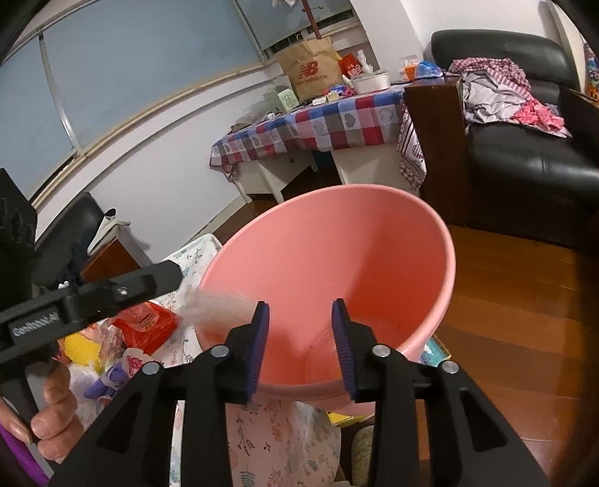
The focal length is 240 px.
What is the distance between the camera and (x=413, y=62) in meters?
0.774

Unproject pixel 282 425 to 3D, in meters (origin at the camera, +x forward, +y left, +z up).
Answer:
(0.206, 0.019, -0.203)

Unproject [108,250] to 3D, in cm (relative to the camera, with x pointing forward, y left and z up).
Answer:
(53.9, 57.9, -1.9)

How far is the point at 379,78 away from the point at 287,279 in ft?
3.156

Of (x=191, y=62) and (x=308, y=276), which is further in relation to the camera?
(x=191, y=62)

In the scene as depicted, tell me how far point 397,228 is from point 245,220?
1415mm

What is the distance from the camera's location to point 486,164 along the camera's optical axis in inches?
20.18

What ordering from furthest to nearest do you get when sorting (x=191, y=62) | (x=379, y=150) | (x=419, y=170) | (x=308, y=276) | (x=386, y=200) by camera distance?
(x=191, y=62) > (x=379, y=150) > (x=419, y=170) > (x=308, y=276) > (x=386, y=200)

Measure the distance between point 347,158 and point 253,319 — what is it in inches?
39.81

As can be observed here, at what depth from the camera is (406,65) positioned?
31.57 inches

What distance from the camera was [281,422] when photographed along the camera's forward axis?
20.9 cm

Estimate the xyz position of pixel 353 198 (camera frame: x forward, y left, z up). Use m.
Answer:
(0.255, -0.060, 0.050)

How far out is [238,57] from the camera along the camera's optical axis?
1.400 meters

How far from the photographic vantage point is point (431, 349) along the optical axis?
0.286m

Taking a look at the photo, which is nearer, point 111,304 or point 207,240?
point 111,304

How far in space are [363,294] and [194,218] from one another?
4.765 ft

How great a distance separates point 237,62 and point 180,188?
3.617 feet

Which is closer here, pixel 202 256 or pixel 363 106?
pixel 202 256

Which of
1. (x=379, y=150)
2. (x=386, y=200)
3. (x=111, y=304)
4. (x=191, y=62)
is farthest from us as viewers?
(x=191, y=62)

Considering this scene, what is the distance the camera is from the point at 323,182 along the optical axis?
151.7 cm

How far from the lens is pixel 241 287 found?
0.819 feet

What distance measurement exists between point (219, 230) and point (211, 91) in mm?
1021

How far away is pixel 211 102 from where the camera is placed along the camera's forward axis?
1.364 meters
